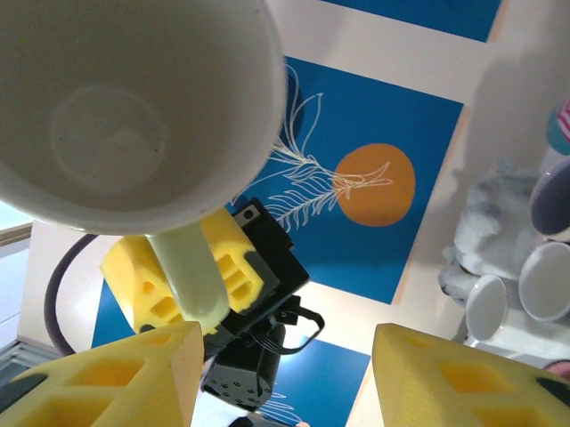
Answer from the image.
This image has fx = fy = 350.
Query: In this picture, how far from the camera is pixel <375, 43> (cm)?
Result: 63.0 cm.
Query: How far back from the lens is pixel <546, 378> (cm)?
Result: 6.4 cm.
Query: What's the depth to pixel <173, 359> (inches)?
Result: 2.8 in.
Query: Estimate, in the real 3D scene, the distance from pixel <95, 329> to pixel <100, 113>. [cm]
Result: 80.5 cm.
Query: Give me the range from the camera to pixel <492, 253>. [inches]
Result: 19.0 in.
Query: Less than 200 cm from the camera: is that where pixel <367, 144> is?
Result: Yes.
